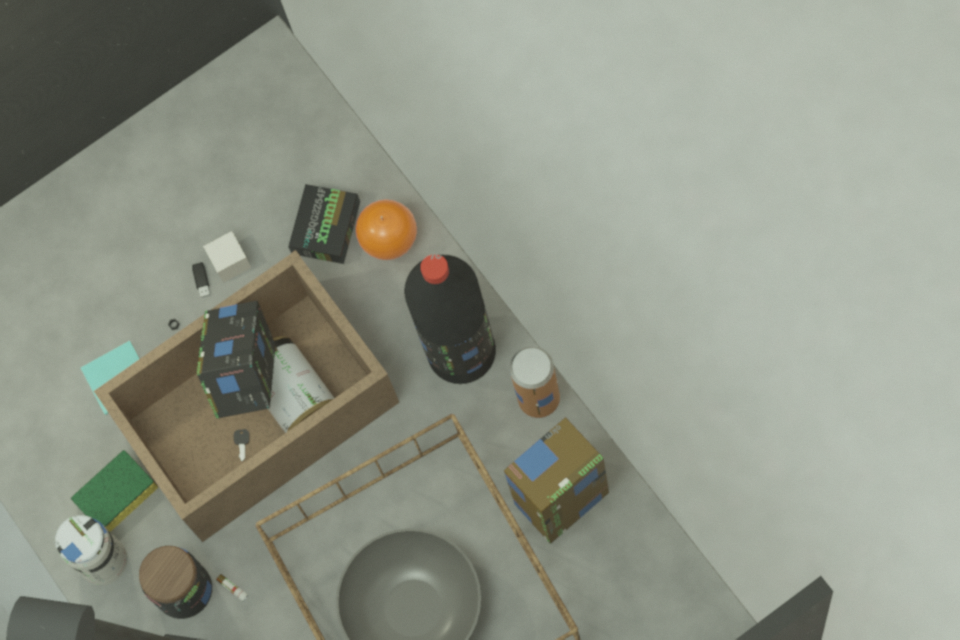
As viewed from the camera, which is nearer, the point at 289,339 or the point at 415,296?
the point at 415,296

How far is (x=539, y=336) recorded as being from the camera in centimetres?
360.5

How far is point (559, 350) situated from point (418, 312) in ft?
3.02

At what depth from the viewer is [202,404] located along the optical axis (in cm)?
293.7

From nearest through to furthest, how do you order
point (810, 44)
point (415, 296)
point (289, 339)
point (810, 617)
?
point (810, 617) < point (415, 296) < point (289, 339) < point (810, 44)

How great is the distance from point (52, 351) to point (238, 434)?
0.27m

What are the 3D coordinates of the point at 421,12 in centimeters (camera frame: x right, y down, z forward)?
(-9.6, -50.2, 380.2)

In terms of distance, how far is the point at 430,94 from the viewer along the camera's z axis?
3.75m

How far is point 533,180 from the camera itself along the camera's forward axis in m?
3.69

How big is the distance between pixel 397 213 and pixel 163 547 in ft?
1.68

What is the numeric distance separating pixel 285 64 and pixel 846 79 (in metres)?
1.04

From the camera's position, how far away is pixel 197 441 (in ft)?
9.59

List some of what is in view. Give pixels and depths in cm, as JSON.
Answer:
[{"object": "cube", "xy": [227, 257], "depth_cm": 295.7}, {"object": "plug", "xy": [201, 279], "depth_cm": 298.4}]

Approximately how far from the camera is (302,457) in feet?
9.37

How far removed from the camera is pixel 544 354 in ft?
9.12

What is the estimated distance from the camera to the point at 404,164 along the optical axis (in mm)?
3718

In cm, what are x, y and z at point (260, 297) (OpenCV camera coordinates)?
(-27.2, -2.8, 288.1)

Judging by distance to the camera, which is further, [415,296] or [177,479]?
[177,479]
